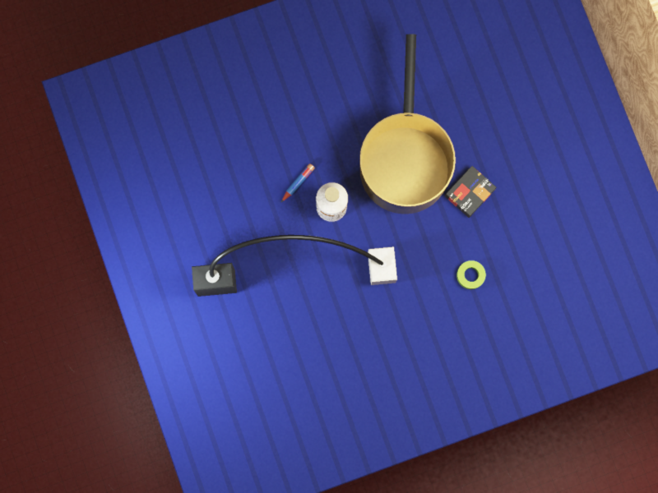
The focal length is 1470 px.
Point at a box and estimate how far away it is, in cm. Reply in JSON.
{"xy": [470, 191], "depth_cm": 316.7}
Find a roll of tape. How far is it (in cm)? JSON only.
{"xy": [475, 267], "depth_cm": 315.3}
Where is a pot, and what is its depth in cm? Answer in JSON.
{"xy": [406, 154], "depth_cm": 320.4}
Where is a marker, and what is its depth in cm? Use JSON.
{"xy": [298, 181], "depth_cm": 318.1}
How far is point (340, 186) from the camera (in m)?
3.089
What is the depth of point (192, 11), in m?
4.077
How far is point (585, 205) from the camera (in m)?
3.194
